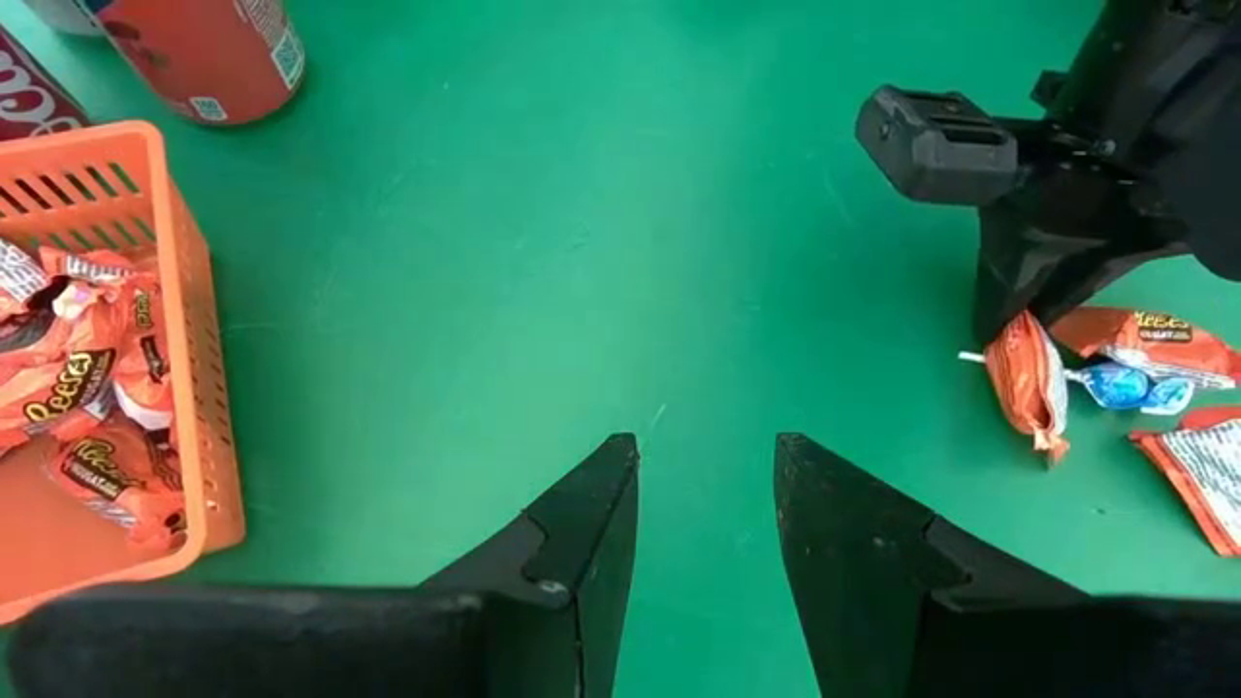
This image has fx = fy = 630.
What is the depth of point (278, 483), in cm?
22.9
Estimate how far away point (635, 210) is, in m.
0.287
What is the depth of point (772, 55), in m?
0.330
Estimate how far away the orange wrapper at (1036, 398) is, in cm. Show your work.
Actual size ~ 5.8 cm
Opposite edges: (1008, 327), (1060, 456)
Apparent size = sqrt((1060 - 1008)**2 + (456 - 327)**2) = 139 px
Distance = focal length * actual size / apparent size = 630 * 5.8 / 139 = 26.3 cm
